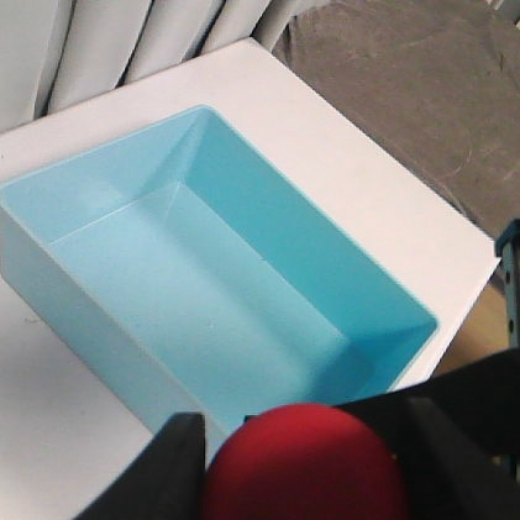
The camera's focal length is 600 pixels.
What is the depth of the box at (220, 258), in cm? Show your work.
True size ~ 25.5 cm
Opposite edges: (105, 382), (290, 184)
Size in pixels = sqrt((290 - 105)**2 + (382 - 184)**2) = 271 px
Distance from the camera = focal length * true size / size in pixels = 600 * 25.5 / 271 = 56.5 cm
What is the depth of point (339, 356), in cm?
65.4
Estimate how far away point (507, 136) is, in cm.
117.5
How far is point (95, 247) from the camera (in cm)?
58.9
